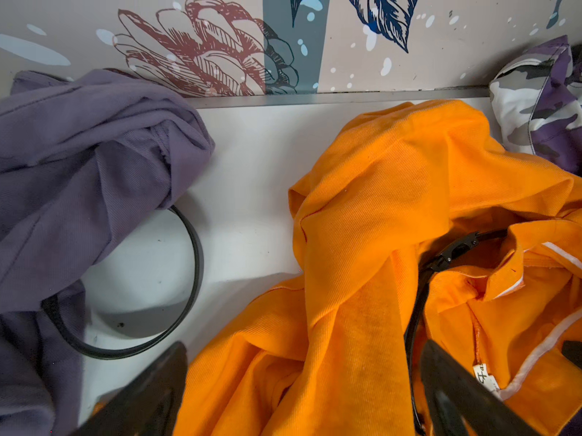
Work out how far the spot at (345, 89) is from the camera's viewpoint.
0.421 meters.
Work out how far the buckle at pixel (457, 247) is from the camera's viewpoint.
0.245 meters.
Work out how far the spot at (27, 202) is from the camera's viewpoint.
0.201 meters.
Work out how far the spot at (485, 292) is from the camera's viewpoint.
0.249 meters.
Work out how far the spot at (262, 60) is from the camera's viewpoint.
0.359 meters.
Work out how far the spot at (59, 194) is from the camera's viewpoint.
0.208 meters.
